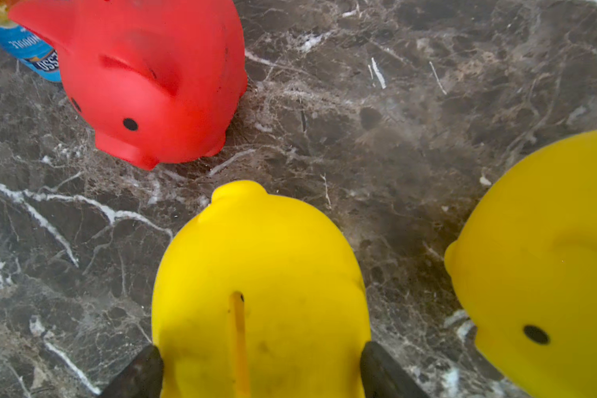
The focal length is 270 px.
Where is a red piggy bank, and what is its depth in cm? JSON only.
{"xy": [145, 36], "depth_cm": 11.7}
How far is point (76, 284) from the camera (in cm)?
21.7
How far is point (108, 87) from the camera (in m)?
0.130
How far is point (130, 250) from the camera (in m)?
0.214
